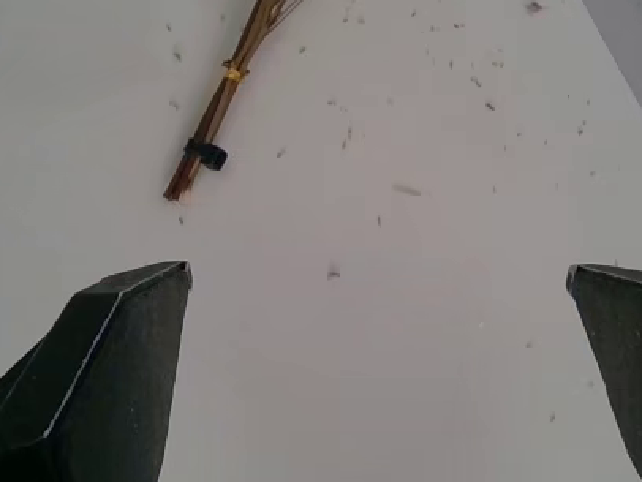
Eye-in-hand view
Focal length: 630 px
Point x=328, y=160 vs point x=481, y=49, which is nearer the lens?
Point x=328, y=160 is in front.
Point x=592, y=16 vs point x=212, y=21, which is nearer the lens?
Point x=212, y=21 is in front.
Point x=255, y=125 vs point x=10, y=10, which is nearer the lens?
Point x=10, y=10 is in front.
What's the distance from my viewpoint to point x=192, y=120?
24.7 centimeters or so.
